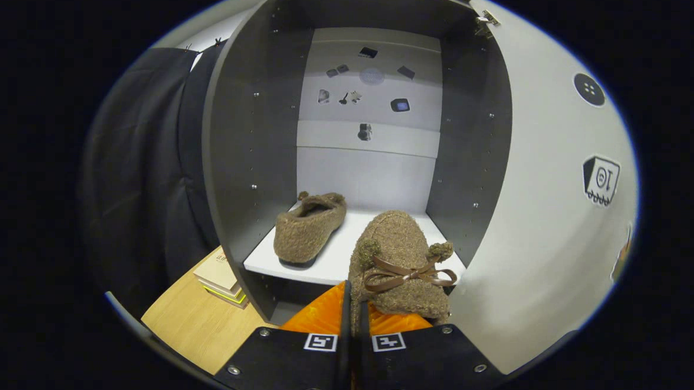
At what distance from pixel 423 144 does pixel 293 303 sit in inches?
20.09

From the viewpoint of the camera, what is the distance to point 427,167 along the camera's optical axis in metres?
0.433

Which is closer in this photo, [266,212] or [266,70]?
[266,70]

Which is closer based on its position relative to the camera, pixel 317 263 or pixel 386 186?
pixel 317 263

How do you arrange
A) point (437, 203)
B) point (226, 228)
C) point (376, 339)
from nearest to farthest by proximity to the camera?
point (376, 339), point (226, 228), point (437, 203)

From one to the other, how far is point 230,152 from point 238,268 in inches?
7.07

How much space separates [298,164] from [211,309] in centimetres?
56.7

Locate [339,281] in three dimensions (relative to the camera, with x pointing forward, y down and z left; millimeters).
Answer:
(215, 120, 10)

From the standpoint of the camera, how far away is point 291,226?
21.3 cm

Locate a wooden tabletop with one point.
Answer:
(198, 325)

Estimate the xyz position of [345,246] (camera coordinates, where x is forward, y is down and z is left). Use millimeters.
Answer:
(296, 93, 3)

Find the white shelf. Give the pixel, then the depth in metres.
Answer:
(337, 257), 0.263 metres

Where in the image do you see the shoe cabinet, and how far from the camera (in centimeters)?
(248,159), 24.8 centimeters

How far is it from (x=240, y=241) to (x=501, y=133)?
39.3cm

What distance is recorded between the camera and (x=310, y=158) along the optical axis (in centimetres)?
45.4

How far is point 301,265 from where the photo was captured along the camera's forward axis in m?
0.236

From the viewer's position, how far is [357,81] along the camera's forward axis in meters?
0.392

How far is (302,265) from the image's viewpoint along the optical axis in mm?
236

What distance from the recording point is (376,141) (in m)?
0.426

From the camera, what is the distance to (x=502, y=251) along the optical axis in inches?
5.70
